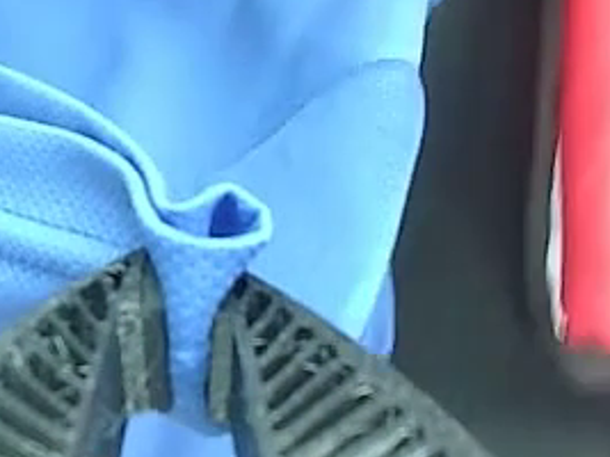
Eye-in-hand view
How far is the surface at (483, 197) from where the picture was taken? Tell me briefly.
Looks like 300 millimetres.

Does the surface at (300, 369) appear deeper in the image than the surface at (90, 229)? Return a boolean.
false

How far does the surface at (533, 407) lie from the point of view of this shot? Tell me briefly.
Roughly 303 millimetres from the viewpoint.

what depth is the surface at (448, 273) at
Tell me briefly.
Roughly 300 millimetres from the viewpoint.

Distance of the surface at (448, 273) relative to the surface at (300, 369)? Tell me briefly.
Close to 193 millimetres.

